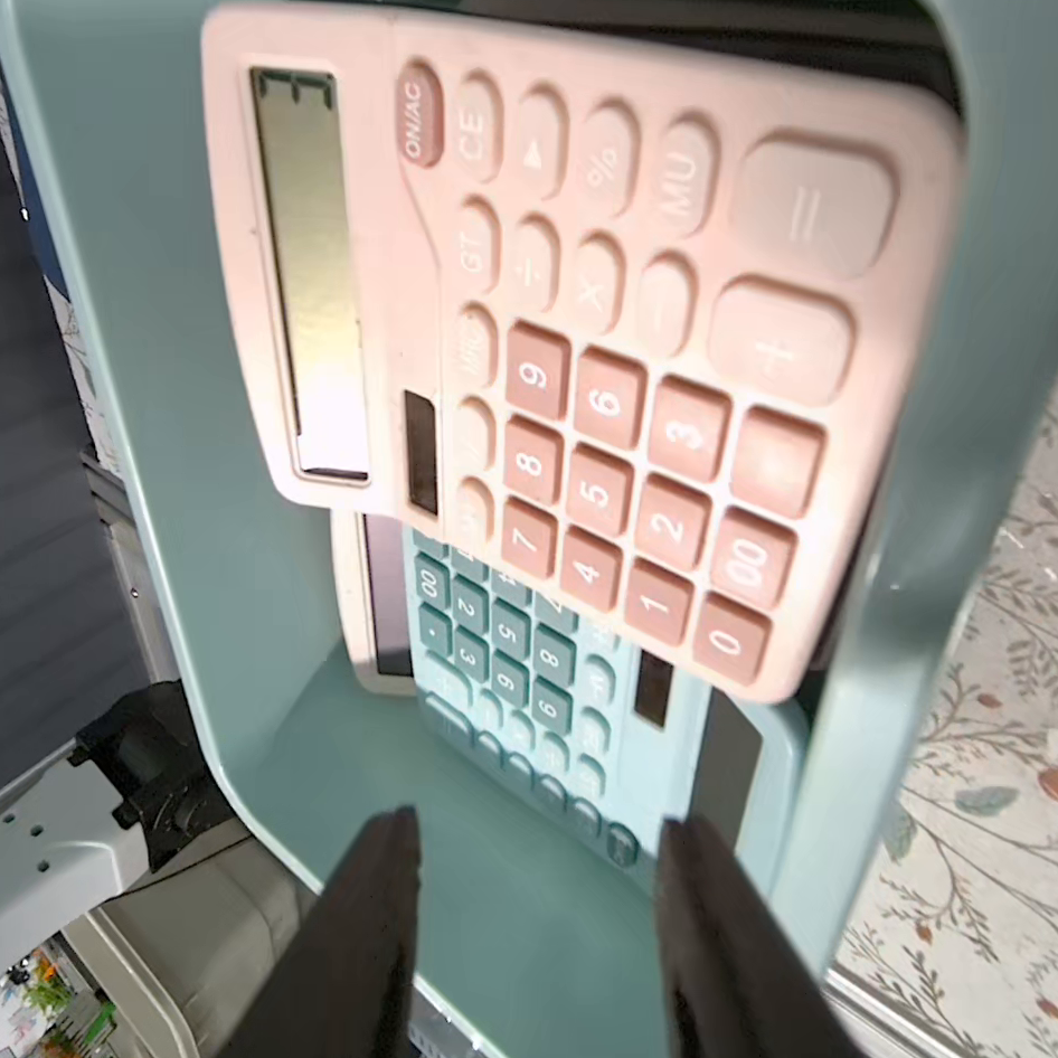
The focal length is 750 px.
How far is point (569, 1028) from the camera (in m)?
0.270
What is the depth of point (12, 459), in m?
0.628
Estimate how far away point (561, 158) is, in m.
0.131
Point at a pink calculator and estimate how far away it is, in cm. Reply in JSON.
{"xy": [581, 257], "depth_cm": 13.7}
